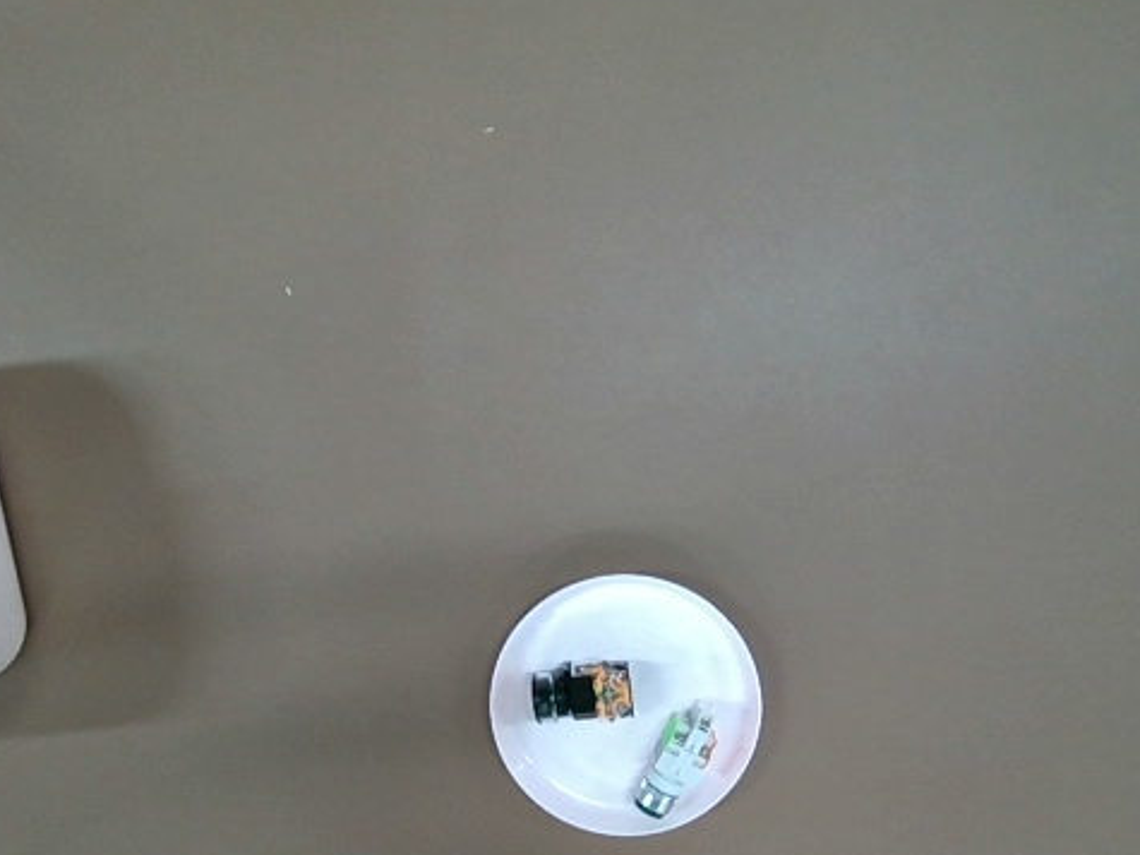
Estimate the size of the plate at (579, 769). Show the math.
Actual size ≈ 18.5 cm
Edge pixels: (490, 704), (762, 704)
Apparent size = 762 − 490 = 272 px
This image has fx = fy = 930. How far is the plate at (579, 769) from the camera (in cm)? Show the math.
Depth = focal length × actual size / apparent size = 930 × 18.5 / 272 = 63.3 cm
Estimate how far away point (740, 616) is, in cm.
63.7
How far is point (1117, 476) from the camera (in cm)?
61.3
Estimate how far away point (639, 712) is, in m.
0.65
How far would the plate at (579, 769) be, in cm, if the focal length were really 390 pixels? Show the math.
Depth = focal length × actual size / apparent size = 390 × 18.5 / 272 = 26.5 cm
